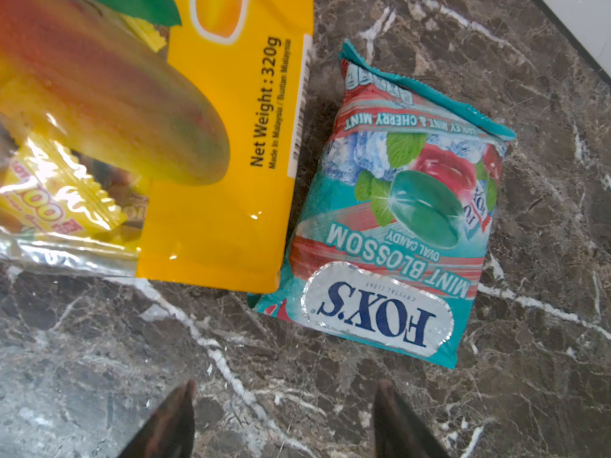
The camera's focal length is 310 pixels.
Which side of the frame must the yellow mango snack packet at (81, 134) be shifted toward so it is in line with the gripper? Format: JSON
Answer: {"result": "right"}
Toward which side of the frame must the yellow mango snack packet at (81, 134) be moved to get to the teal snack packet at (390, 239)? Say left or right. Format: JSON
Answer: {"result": "right"}
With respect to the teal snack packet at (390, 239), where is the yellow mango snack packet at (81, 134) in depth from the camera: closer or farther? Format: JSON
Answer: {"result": "closer"}
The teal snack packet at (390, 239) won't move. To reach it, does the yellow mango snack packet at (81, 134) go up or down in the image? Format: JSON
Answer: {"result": "down"}
